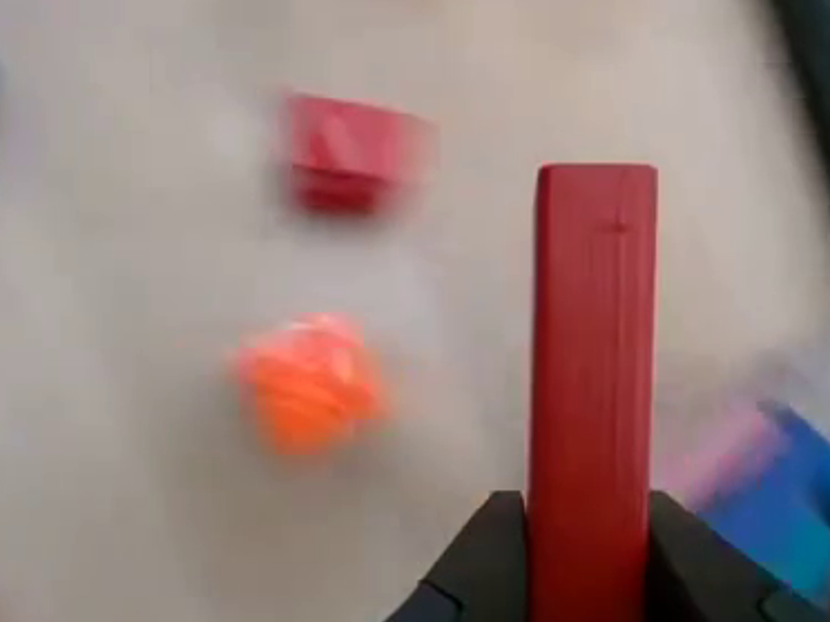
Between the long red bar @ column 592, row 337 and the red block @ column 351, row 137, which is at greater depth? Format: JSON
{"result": "red block"}
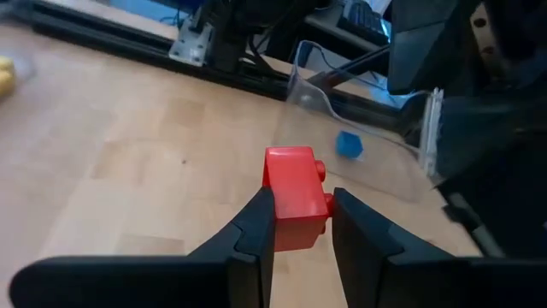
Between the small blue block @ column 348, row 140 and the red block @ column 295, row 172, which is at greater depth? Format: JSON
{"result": "small blue block"}
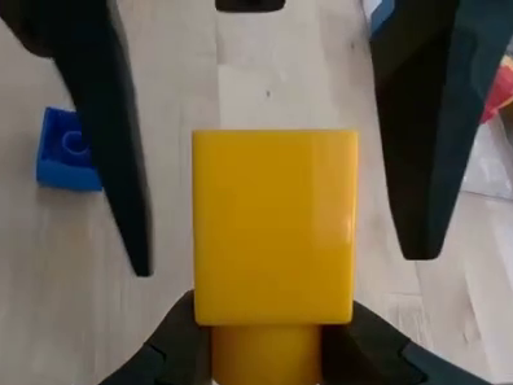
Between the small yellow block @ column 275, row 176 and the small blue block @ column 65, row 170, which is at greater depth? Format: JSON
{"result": "small blue block"}
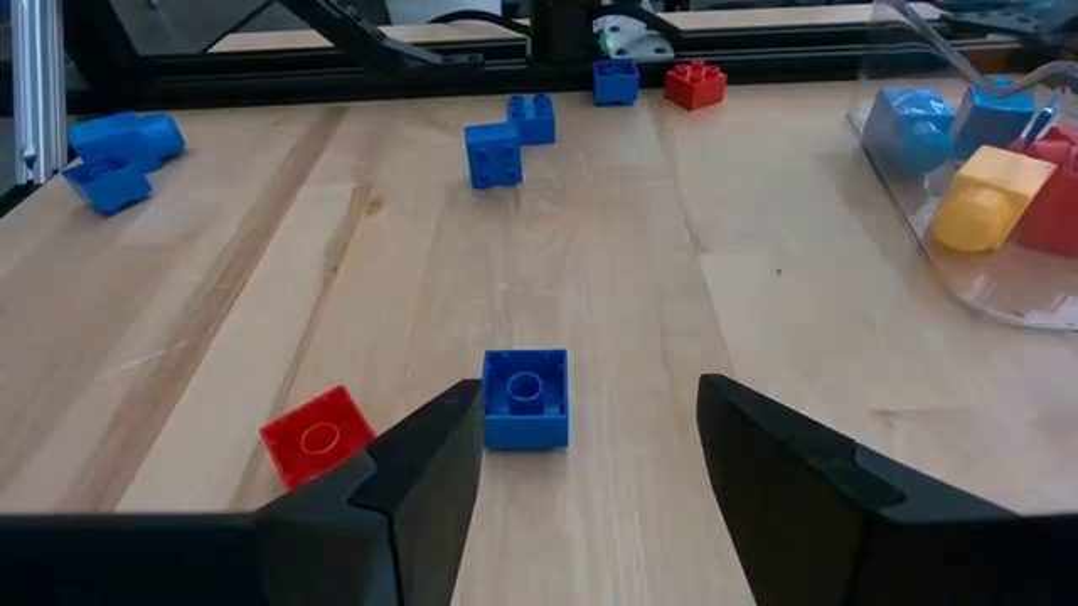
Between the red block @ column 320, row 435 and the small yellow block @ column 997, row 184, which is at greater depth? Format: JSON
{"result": "small yellow block"}
